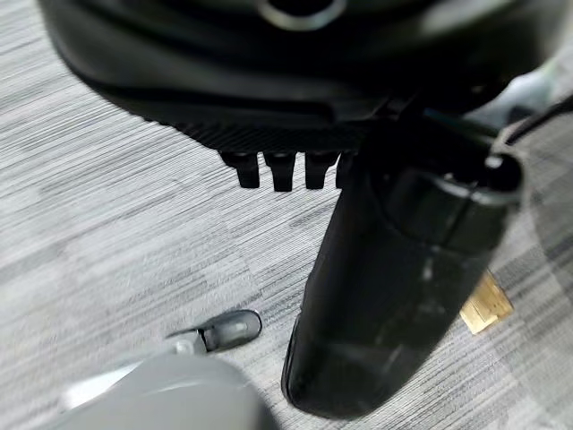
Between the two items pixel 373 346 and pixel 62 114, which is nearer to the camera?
pixel 373 346

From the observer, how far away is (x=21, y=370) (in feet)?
1.698

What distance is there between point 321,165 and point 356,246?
7.2cm

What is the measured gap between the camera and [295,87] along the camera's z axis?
0.053m

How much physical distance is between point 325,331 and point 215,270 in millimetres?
561

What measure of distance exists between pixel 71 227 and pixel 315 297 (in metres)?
0.717

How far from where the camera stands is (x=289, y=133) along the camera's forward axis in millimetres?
69

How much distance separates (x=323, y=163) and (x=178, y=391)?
20.0cm

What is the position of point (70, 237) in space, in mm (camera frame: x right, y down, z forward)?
(-492, 25, 583)

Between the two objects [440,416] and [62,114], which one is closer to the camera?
[440,416]

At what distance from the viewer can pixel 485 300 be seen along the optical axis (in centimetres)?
62.2

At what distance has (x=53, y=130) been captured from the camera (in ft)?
2.112

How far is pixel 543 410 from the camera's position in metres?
0.576

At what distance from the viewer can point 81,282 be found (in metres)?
0.563

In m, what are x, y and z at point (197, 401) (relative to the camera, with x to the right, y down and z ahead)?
(-0.078, 0.133, 0.207)

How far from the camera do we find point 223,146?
81 mm

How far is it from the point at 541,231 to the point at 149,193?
0.944 meters

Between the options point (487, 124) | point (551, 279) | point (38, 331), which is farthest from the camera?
point (551, 279)

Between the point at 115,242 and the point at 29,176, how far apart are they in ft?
0.840

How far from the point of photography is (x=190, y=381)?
0.218 meters

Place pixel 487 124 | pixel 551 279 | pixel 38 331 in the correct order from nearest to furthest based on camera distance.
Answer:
pixel 487 124, pixel 38 331, pixel 551 279

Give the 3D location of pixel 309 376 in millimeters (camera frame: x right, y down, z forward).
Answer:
(3, 45, 81)

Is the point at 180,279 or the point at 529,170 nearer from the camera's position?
the point at 180,279
